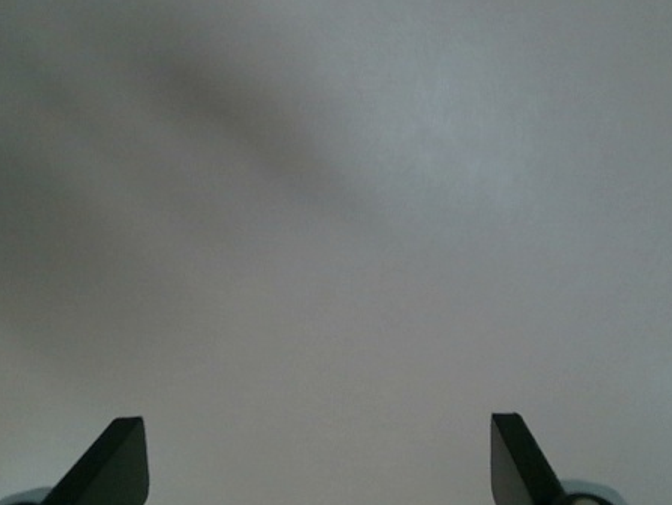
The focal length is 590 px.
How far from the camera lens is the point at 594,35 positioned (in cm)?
40.1

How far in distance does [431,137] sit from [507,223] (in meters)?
0.090

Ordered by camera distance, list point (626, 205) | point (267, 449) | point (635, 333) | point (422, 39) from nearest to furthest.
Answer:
1. point (422, 39)
2. point (626, 205)
3. point (635, 333)
4. point (267, 449)

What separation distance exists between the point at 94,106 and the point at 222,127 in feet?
0.307

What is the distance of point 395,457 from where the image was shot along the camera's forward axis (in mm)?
509

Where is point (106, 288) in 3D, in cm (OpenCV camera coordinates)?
(-18.0, 2.8, 46.5)

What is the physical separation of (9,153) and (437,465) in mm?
424

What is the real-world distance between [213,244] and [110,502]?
32.9cm

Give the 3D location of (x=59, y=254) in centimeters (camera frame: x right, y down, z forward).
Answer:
(-21.3, 0.1, 45.7)

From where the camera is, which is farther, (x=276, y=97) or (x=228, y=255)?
(x=228, y=255)

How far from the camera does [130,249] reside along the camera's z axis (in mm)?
455

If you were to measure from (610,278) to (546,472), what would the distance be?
0.382 metres

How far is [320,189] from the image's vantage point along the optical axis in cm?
43.9

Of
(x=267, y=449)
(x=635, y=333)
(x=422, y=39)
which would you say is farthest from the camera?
(x=267, y=449)

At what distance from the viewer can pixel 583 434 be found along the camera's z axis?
0.501 metres

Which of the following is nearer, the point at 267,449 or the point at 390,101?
the point at 390,101

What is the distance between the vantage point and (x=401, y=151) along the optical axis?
429mm

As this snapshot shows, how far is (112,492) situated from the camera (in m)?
0.134

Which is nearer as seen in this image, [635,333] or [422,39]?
[422,39]

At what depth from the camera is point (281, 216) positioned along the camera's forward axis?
44.5 centimetres

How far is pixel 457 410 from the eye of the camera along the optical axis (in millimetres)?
495

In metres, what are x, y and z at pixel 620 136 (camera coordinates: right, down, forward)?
(0.213, -0.087, 0.423)

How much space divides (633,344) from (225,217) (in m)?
0.346
